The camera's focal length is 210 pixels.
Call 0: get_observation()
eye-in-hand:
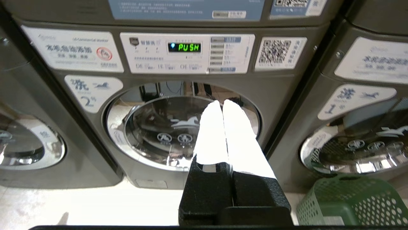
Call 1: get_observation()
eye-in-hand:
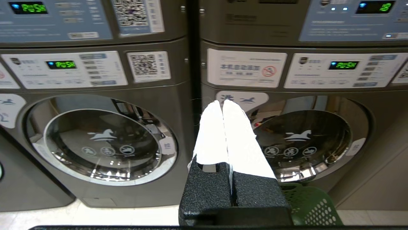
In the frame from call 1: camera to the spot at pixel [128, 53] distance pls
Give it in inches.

20.3

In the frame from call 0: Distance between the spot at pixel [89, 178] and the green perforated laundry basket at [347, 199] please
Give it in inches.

54.0

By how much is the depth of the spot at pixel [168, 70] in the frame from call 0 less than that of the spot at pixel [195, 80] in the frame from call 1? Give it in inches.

5.6

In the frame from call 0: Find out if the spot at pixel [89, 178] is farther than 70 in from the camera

No

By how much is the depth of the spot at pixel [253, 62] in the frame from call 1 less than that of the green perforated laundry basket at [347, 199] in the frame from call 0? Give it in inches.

23.6

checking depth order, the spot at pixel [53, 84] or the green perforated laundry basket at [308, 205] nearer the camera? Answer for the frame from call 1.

spot at pixel [53, 84]

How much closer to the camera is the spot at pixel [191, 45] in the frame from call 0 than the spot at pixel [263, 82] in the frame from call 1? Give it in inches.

4.4

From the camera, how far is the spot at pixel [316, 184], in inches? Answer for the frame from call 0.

36.2

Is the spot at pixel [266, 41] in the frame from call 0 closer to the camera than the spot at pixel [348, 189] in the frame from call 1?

Yes

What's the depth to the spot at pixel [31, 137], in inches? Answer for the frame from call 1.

28.7

